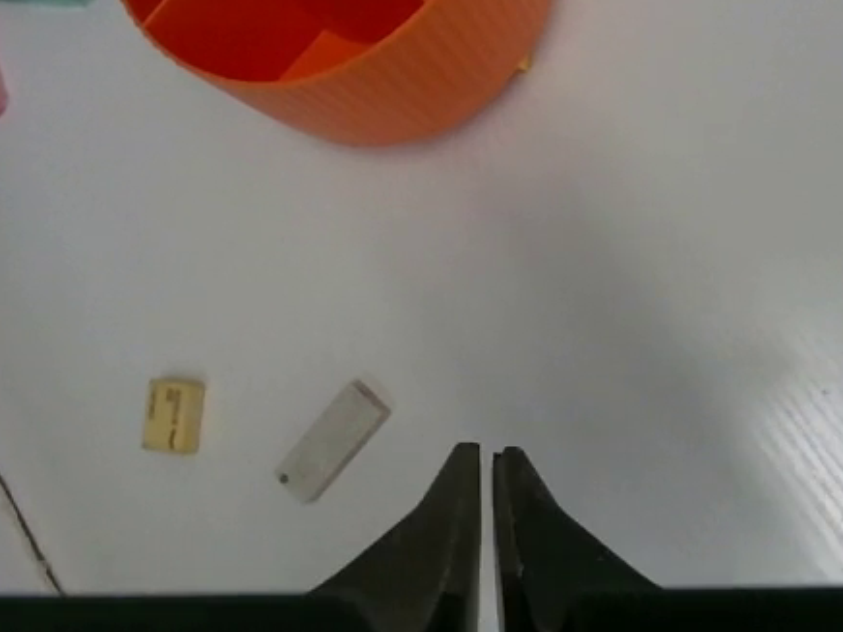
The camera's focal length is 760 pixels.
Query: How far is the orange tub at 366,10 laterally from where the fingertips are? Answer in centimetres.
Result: 4.3 left
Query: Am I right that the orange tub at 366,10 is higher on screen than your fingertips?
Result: yes
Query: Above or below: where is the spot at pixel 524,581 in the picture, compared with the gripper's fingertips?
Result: below
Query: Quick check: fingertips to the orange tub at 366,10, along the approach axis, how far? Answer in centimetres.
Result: 18.9
